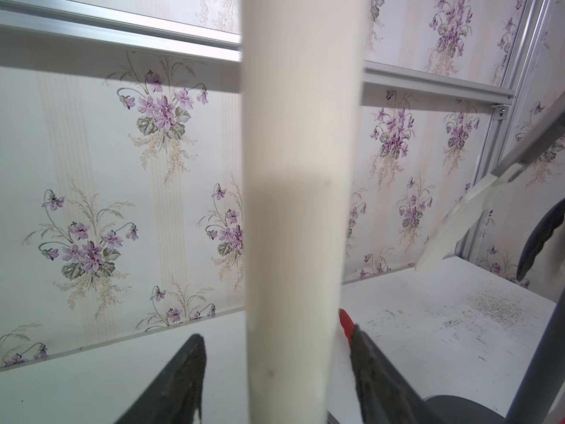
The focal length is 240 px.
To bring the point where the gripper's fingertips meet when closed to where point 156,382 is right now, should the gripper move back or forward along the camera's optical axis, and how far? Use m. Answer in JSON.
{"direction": "back", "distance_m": 0.027}

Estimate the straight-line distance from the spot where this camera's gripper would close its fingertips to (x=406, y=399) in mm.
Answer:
47

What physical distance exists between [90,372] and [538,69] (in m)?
1.007

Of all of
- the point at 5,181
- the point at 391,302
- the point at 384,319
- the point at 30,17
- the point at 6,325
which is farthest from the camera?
the point at 391,302

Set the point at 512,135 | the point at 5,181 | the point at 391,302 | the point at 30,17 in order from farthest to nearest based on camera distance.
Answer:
the point at 512,135
the point at 391,302
the point at 5,181
the point at 30,17

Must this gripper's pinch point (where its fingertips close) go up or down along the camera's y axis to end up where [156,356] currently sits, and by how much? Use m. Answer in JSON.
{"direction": "down", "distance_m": 0.134}

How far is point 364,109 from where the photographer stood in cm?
46.6

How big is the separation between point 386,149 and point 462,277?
1.090 feet

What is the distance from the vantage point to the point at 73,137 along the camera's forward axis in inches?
11.20

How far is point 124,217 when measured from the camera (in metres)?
0.335

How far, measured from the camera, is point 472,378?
328 millimetres

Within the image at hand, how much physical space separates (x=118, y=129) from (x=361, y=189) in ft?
1.449

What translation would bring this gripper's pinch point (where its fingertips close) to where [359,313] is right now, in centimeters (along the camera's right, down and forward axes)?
(13.7, 11.9, 32.9)

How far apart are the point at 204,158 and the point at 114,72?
14.3cm

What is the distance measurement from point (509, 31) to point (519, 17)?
35mm

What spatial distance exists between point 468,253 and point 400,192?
1.118ft

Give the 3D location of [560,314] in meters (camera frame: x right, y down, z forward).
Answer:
(0.207, 0.071, 0.180)

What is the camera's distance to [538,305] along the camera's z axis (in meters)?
0.483

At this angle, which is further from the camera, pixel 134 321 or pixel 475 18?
pixel 475 18

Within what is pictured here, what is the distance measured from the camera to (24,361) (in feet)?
1.055

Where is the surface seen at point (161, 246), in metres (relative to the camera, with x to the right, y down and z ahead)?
(-0.187, 0.049, 0.367)

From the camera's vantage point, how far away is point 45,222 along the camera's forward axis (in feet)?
0.965

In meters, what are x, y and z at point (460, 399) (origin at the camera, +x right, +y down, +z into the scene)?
(0.216, 0.213, 0.295)

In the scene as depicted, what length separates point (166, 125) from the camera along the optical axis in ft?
1.081

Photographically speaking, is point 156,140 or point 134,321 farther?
point 134,321

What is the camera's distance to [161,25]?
258mm
